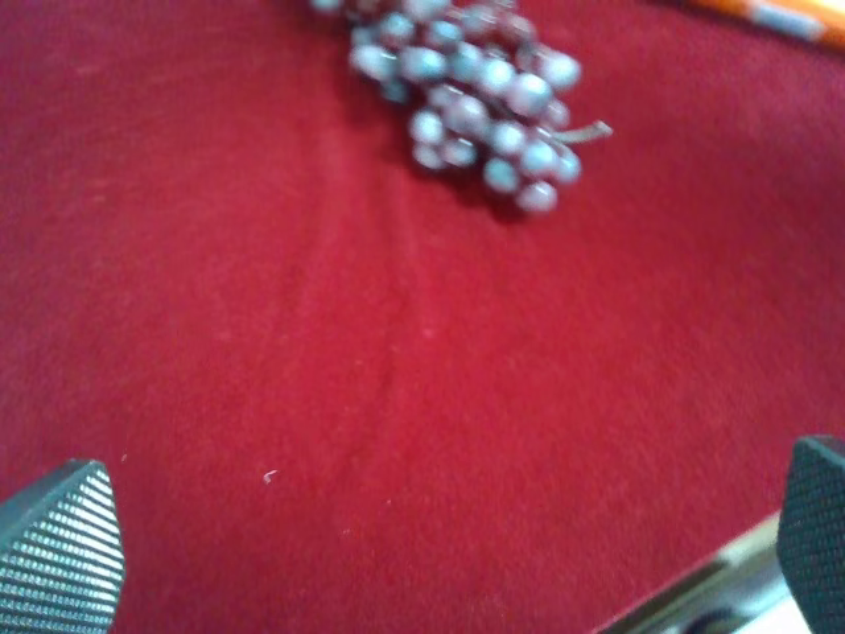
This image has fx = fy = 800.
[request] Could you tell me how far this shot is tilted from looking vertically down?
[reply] About 22 degrees.
